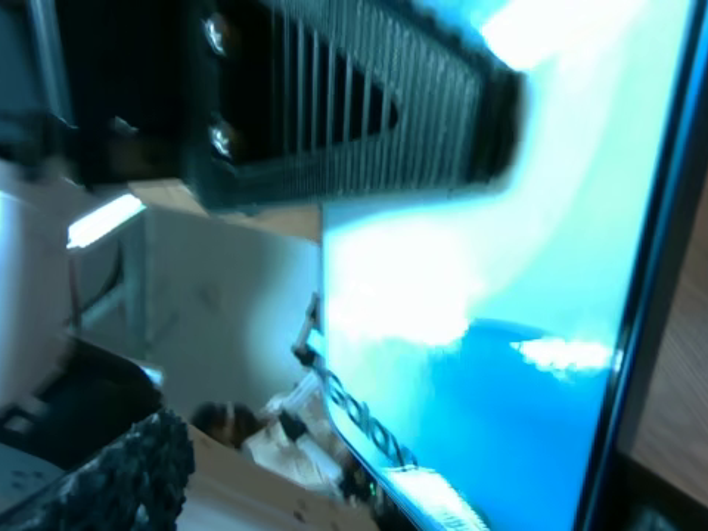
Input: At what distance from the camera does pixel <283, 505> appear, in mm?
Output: 348 mm
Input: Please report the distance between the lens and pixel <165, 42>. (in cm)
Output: 11 cm
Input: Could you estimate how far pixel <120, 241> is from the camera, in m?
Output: 3.75 m
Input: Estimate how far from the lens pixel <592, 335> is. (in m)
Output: 0.06 m
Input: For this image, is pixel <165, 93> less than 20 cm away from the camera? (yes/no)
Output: yes
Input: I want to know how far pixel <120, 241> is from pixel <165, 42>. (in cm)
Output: 404 cm
